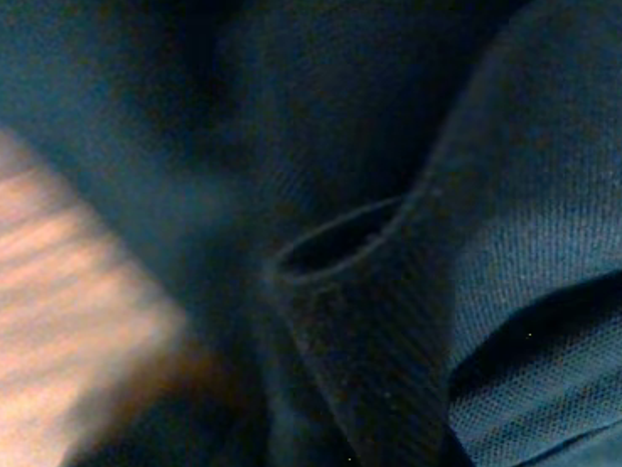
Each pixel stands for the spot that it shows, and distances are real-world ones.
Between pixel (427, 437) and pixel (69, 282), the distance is 12 centimetres.
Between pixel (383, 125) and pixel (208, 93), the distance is 4 centimetres.
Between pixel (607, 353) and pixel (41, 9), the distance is 16 centimetres.
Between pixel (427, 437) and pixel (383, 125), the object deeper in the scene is pixel (383, 125).
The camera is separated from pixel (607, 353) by 13 centimetres.
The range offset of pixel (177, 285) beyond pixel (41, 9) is 3 centimetres.
